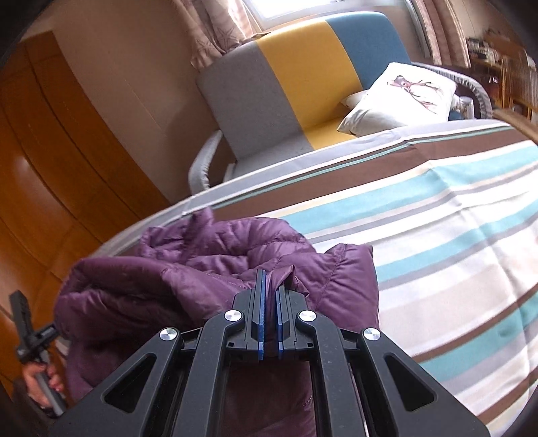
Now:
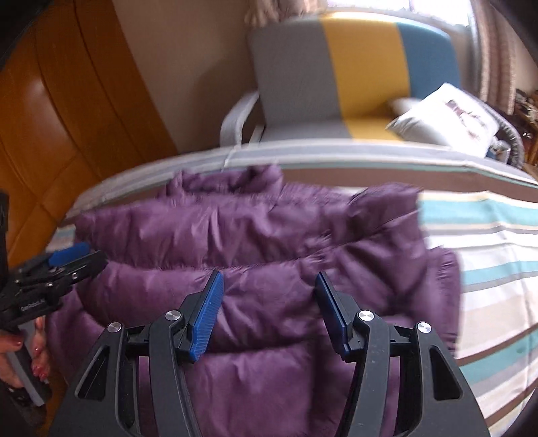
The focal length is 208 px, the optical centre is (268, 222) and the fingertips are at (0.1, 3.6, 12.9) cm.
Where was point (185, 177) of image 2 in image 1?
[152, 233]
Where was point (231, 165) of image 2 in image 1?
[188, 213]
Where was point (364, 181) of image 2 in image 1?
[289, 198]
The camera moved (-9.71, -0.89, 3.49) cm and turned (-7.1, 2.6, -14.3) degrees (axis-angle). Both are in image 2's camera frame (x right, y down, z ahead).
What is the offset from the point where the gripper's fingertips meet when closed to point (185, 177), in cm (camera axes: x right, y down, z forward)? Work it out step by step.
Same point in image 1: (152, 233)
Lens distortion: too large to triangulate
Depth by eye ≈ 28.2 cm
Right of the camera ≈ -12.3 cm
Down from the camera ≈ -6.7 cm
Offset = (right, down, depth) − fingertips = (-12.3, -6.7, 28.2) − (0.1, 3.6, 12.9) = (-12.4, -10.3, 15.3) cm
If I closed now, would that point be between the fingertips? no
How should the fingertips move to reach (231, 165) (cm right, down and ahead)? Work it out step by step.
Same point in image 1: (188, 213)
Lens distortion: too large to triangulate
Depth by eye ≈ 32.9 cm
Right of the camera ≈ -6.1 cm
Down from the camera ≈ -9.4 cm
Offset = (right, down, depth) − fingertips = (-6.1, -9.4, 32.9) − (0.1, 3.6, 12.9) = (-6.2, -13.0, 20.0) cm
If I closed now, would that point be between the fingertips? no
